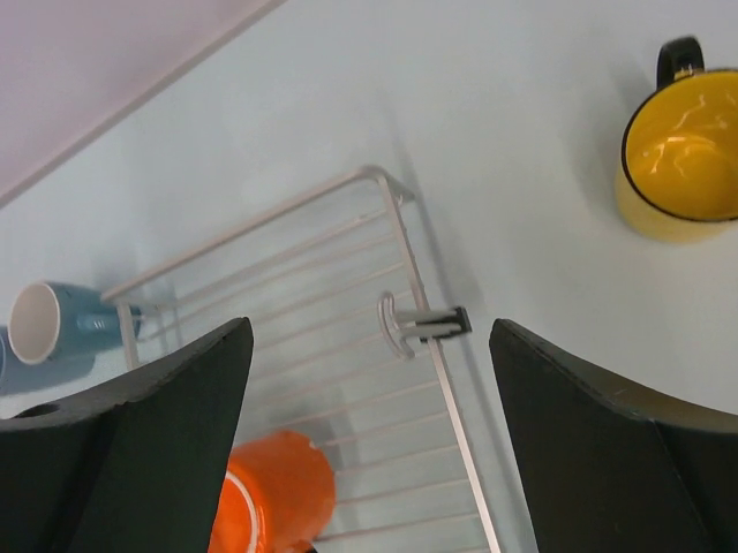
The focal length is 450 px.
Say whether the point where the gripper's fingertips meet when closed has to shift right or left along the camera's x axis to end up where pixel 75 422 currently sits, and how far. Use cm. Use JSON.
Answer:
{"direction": "left", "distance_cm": 4.4}

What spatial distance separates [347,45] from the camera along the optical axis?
1.460 ft

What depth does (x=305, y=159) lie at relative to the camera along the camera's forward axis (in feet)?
1.477

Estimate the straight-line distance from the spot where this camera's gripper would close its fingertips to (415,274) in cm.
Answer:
17.7

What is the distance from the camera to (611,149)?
0.339 m

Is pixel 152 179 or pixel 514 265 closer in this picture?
pixel 514 265

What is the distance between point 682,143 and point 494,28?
7.11 inches

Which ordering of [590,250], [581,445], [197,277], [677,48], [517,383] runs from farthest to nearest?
1. [197,277]
2. [590,250]
3. [677,48]
4. [517,383]
5. [581,445]

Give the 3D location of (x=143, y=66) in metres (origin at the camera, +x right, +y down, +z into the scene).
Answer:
(-0.275, -0.254, 0.531)

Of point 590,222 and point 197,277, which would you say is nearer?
point 590,222

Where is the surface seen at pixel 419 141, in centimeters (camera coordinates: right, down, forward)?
(4.0, -12.4, 40.3)

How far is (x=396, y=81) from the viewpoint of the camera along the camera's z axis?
1.373 feet

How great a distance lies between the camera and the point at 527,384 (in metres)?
0.118

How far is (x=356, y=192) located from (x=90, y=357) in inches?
15.20

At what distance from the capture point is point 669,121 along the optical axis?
11.26 inches

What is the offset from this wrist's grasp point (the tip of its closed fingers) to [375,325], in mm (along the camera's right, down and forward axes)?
(2, 24, 254)

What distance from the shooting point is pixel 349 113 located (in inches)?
17.14

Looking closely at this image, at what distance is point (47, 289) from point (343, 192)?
12.05 inches

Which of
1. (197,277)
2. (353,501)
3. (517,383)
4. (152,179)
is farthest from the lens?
(152,179)

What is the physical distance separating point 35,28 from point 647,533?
2.027ft

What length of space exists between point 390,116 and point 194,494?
14.82 inches

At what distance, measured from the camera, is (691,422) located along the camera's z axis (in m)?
0.068

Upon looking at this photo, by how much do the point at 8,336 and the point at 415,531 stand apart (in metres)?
0.452

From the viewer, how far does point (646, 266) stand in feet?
1.057

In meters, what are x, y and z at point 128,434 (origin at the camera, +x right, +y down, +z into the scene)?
(-0.042, 0.027, 0.077)

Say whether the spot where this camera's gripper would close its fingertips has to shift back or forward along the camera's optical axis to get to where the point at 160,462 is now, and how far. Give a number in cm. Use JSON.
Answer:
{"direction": "back", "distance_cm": 6.1}

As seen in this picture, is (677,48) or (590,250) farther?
(590,250)
